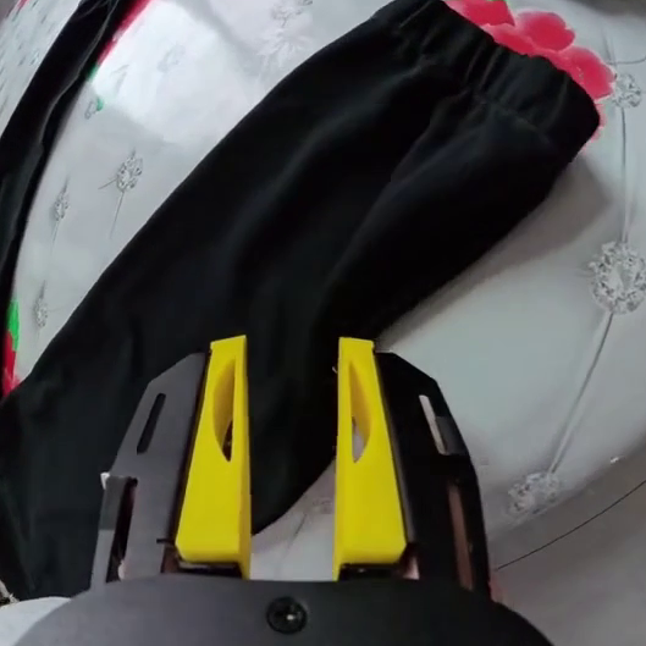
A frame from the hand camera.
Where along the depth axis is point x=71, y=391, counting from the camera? 26.8 cm
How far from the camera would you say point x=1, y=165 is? 34.2 cm
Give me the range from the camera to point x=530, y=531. 15.1 cm
